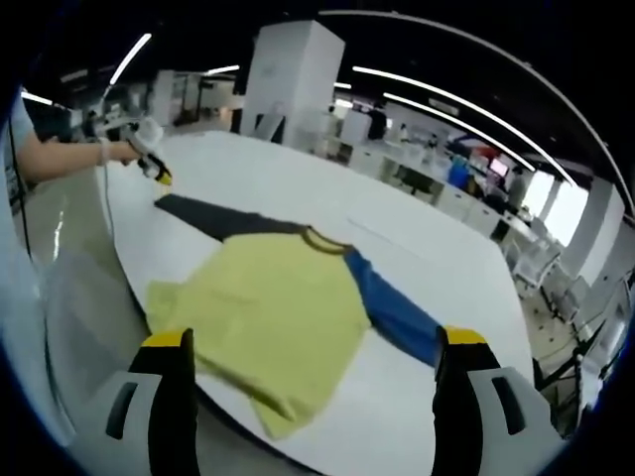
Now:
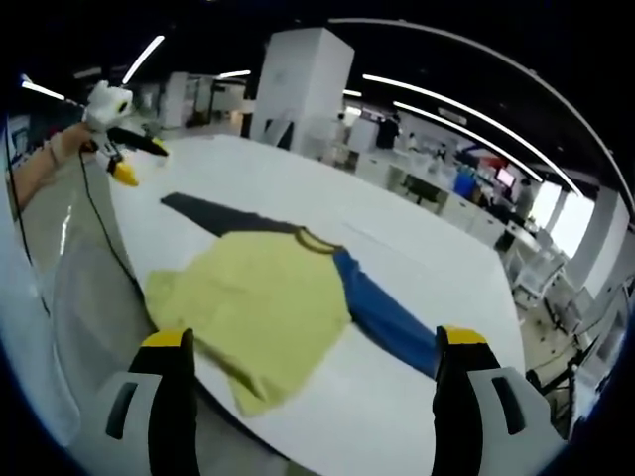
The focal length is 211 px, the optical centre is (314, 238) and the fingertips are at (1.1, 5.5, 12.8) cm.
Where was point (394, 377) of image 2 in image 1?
[418, 381]
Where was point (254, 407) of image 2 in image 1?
[282, 429]
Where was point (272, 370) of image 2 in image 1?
[296, 388]
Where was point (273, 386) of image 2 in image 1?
[300, 405]
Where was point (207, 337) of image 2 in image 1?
[220, 358]
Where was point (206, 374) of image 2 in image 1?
[225, 398]
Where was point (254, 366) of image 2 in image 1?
[278, 386]
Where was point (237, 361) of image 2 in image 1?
[259, 382]
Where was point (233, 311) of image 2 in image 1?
[245, 326]
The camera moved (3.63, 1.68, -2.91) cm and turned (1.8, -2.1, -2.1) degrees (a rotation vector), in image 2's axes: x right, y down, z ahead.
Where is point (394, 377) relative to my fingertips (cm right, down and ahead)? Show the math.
In image 1: (418, 381)
Lens distortion: too large to triangulate
Depth by eye ≈ 27.1 cm
Right of the camera ≈ 13.1 cm
Down from the camera ≈ 22.7 cm
From the fingertips = (right, down, depth) - fingertips = (13.1, 22.7, 27.1) - (1.1, 5.5, 12.8) = (12.0, 17.2, 14.3) cm
Between the fingers? no
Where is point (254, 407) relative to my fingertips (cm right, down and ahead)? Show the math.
In image 1: (282, 429)
Lens distortion: too large to triangulate
Depth by eye ≈ 19.7 cm
Right of the camera ≈ -7.6 cm
Down from the camera ≈ 21.7 cm
From the fingertips = (right, down, depth) - fingertips = (-7.6, 21.7, 19.7) - (1.1, 5.5, 12.8) = (-8.7, 16.2, 6.9) cm
Between the fingers? no
